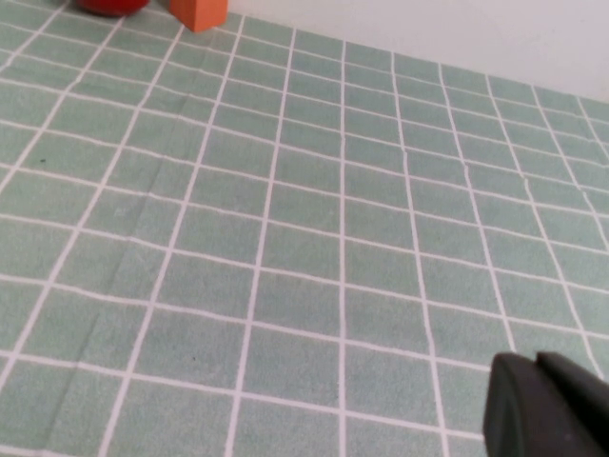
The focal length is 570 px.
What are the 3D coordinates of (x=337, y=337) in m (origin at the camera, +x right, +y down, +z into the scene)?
(0.021, 0.054, 0.300)

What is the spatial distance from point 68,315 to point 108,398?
0.047 m

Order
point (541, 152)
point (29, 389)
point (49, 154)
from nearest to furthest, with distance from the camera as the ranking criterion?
point (29, 389)
point (49, 154)
point (541, 152)

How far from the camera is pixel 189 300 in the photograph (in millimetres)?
292

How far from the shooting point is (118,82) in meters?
0.416

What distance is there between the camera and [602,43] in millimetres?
564

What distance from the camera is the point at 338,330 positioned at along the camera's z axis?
30.4cm

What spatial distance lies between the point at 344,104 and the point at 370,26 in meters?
0.123

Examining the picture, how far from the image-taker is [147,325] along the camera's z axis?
0.905ft

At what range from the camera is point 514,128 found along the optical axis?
0.521 m

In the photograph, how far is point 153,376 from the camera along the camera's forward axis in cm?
25.8

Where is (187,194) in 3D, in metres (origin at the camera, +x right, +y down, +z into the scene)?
(-0.066, -0.025, 0.350)

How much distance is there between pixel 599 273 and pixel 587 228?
0.048 m

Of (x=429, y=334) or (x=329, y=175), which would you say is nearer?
(x=429, y=334)

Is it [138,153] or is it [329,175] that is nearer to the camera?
[138,153]

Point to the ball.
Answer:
(109, 5)

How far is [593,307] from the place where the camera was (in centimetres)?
37.1

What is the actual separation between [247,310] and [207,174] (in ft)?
0.362

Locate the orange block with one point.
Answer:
(198, 10)
